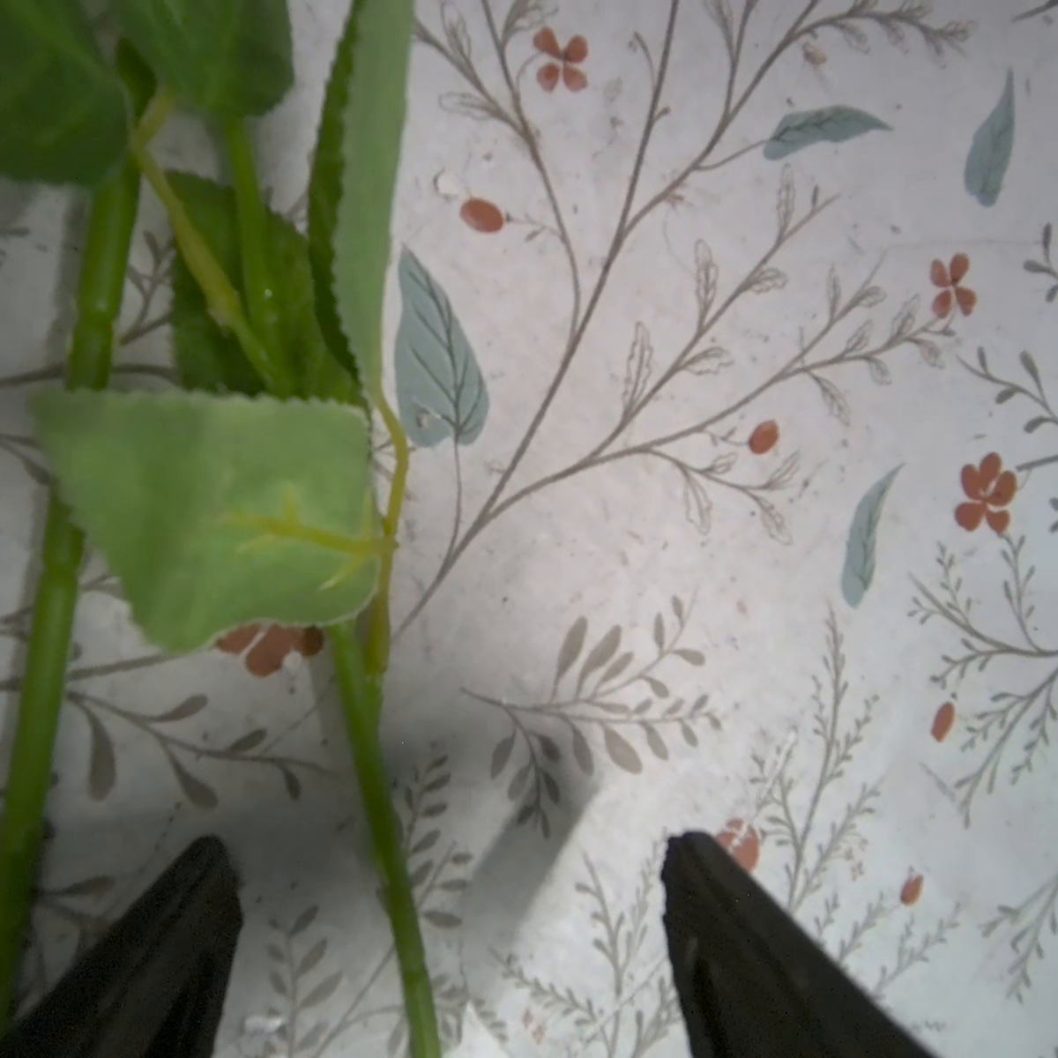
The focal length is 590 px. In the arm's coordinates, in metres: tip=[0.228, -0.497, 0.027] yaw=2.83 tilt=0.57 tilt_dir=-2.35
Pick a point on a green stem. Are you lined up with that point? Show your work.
Green stem: at (384, 826)
Going straight down, the gripper lands at: (427, 831)
Error right in the picture ≈ -0.008 m
Error up in the picture ≈ 0.002 m
Picture right, in the arm's axes = (cos(yaw), sin(yaw)) = (cos(2.83), sin(2.83)) = (-0.952, 0.307)
Picture up, in the arm's axes = (-sin(yaw), cos(yaw)) = (-0.307, -0.952)
Move = error right × picture right + error up × picture up = -0.008 × (-0.952, 0.307) + 0.002 × (-0.307, -0.952) = (0.007, -0.004) m
New position = tip + move = (0.228, -0.497) + (0.007, -0.004) = (0.235, -0.501) m
Distance to move = √(0.007² + (-0.004)²) = 0.008 m
Lined up (within 0.02 m)? 0.008 < 0.02, so yes
